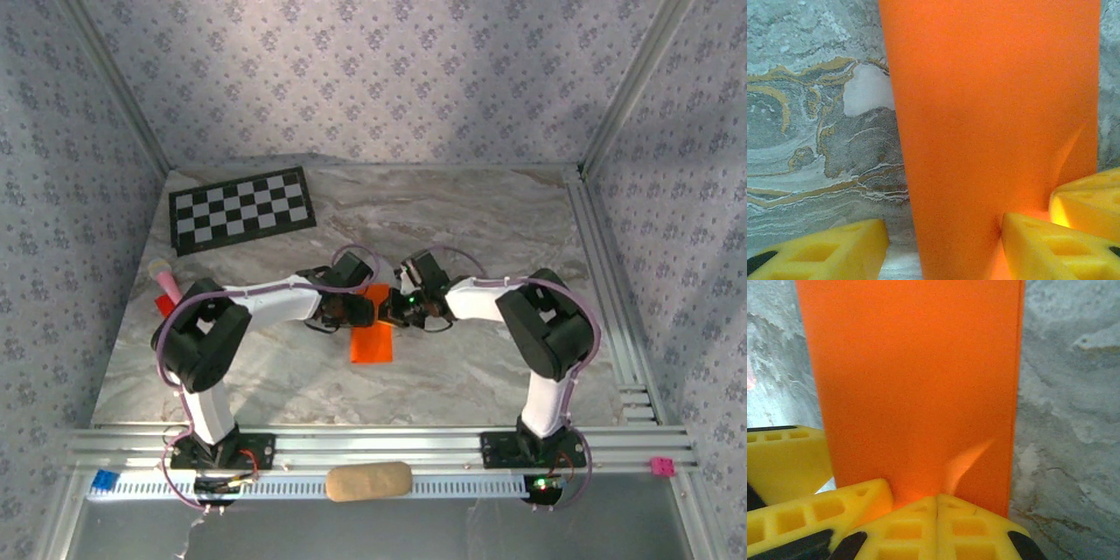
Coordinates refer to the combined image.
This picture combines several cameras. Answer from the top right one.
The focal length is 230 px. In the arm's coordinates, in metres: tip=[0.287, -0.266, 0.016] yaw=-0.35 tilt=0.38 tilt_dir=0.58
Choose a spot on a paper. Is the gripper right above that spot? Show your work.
Paper: at (991, 116)
Spot straight below the gripper: (939, 226)
Error right in the picture ≈ 0.020 m
Error up in the picture ≈ 0.044 m
Picture right, in the arm's axes = (cos(yaw), sin(yaw)) = (cos(-0.35), sin(-0.35)) = (0.939, -0.343)
Picture up, in the arm's axes = (-sin(yaw), cos(yaw)) = (0.343, 0.939)
Move = error right × picture right + error up × picture up = 0.020 × (0.939, -0.343) + 0.044 × (0.343, 0.939) = (0.034, 0.034) m
New position = tip + move = (0.287, -0.266) + (0.034, 0.034) = (0.321, -0.232) m
Length of the move = √(0.034² + 0.034²) = 0.048 m
Lined up (within 0.02 m)? 0.048 ≥ 0.02, so no
